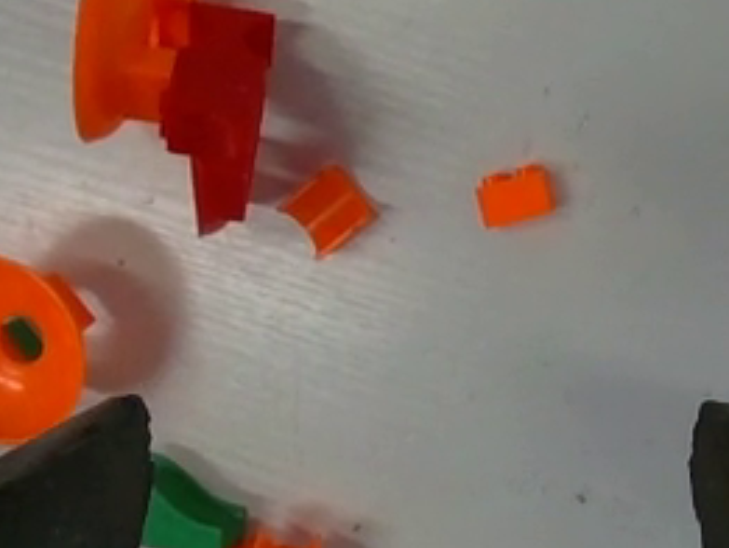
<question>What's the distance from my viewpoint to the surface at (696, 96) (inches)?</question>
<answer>around 9.2 inches</answer>
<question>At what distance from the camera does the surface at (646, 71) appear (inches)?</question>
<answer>around 9.3 inches</answer>
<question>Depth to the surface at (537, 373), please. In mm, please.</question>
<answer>around 257 millimetres</answer>
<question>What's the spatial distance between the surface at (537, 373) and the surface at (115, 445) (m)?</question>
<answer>around 0.139 metres</answer>
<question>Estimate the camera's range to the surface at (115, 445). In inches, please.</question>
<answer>around 5.4 inches</answer>
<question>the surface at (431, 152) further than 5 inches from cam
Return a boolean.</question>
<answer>true</answer>
